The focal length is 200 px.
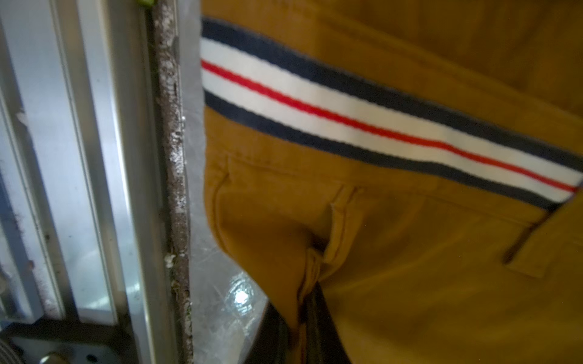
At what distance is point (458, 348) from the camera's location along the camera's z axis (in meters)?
0.10

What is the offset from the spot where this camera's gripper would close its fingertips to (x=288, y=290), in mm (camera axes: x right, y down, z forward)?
(-2, -14, -25)

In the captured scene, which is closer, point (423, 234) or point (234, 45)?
point (234, 45)

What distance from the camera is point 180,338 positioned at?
0.14 meters

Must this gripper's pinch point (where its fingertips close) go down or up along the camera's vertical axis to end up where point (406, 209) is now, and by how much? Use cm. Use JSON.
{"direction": "up", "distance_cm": 3.8}

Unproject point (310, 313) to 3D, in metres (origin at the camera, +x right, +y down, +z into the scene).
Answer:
(0.006, 0.042, 0.067)

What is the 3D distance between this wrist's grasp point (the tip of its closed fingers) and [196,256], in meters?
0.05

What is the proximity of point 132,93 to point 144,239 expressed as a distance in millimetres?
67

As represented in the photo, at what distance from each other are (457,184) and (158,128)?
136 millimetres

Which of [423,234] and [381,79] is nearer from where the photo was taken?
[381,79]

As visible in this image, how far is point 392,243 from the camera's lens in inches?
3.34

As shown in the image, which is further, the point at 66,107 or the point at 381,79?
the point at 66,107

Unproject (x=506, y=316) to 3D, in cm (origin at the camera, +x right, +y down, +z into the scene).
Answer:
(9.7, 5.9, 9.2)

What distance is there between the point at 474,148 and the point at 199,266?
127mm

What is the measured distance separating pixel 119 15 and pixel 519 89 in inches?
5.84

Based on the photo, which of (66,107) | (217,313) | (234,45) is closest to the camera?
(234,45)

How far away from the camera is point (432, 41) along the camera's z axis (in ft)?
0.20

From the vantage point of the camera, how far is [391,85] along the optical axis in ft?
0.21

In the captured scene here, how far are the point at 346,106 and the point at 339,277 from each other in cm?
6.7

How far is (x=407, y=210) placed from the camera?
0.267ft

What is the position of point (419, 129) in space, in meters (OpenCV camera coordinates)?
(0.043, -0.015, 0.069)

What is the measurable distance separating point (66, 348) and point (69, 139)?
100 mm

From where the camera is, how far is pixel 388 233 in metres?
0.08

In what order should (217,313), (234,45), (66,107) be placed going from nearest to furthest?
(234,45), (66,107), (217,313)

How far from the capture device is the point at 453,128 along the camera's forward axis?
7.0cm

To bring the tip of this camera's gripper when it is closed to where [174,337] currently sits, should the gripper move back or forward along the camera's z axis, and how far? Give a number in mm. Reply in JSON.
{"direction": "forward", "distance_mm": 41}

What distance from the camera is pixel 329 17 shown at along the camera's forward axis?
5.6 cm
